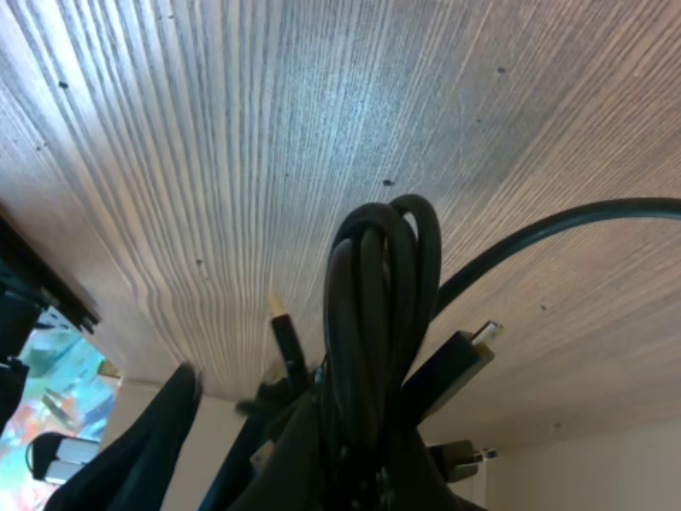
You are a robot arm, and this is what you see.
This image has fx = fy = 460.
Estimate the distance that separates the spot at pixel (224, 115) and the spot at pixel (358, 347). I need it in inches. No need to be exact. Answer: Looks like 7 in.
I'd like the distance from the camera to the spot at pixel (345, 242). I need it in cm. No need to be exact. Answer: The spot at pixel (345, 242) sits about 10 cm away.
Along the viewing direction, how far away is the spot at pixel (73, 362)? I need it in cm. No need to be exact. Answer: About 226 cm.
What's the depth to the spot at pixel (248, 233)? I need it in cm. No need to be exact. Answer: 33 cm or so.
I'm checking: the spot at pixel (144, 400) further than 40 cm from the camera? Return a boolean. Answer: true
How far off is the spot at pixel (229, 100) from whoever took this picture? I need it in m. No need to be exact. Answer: 0.23 m from the camera.
